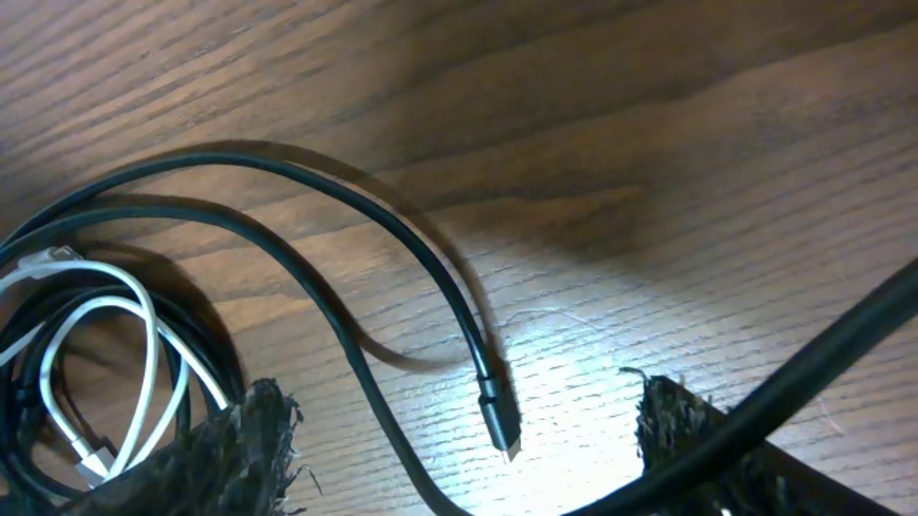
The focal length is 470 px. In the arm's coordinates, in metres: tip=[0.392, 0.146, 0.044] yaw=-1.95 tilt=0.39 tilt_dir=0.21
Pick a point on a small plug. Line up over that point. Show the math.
Small plug: at (498, 403)
Going straight down, the gripper lands at: (490, 354)
Error right in the picture ≈ 0.003 m
Error up in the picture ≈ -0.015 m
Picture right, in the arm's axes = (cos(yaw), sin(yaw)) = (cos(-1.95), sin(-1.95)) = (-0.370, -0.929)
Picture up, in the arm's axes = (-sin(yaw), cos(yaw)) = (0.929, -0.370)
Move = error right × picture right + error up × picture up = 0.003 × (-0.370, -0.929) + (-0.015) × (0.929, -0.370) = (-0.015, 0.003) m
Target = tip + move = (0.392, 0.146) + (-0.015, 0.003) = (0.377, 0.149) m
Length of the move = √((-0.015)² + 0.003²) = 0.015 m
Already lined up (within 0.02 m)? 0.015 < 0.02, so yes
